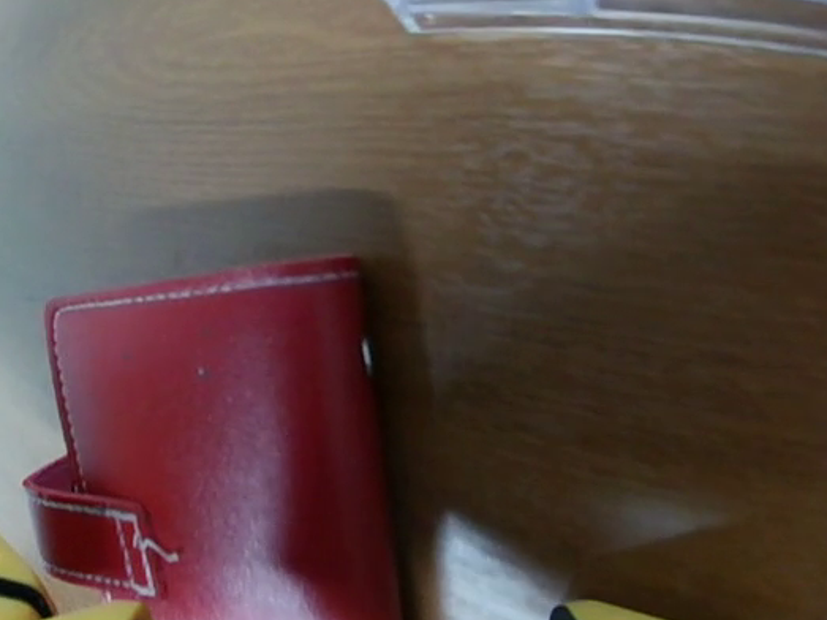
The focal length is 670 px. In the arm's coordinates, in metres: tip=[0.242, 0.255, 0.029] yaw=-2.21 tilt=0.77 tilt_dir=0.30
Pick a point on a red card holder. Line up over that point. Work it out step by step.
Red card holder: pixel (217, 491)
Where the gripper would land: (464, 565)
Error right in the picture ≈ -0.035 m
Error up in the picture ≈ 0.012 m
Picture right, in the arm's axes = (cos(yaw), sin(yaw)) = (cos(-2.21), sin(-2.21)) = (-0.597, -0.803)
Picture up, in the arm's axes = (-sin(yaw), cos(yaw)) = (0.803, -0.597)
Move = error right × picture right + error up × picture up = -0.035 × (-0.597, -0.803) + 0.012 × (0.803, -0.597) = (0.031, 0.021) m
New position = tip + move = (0.242, 0.255) + (0.031, 0.021) = (0.273, 0.276) m
Distance to move = √(0.031² + 0.021²) = 0.037 m
Lined up already (within 0.02 m)? 0.037 ≥ 0.02, so no
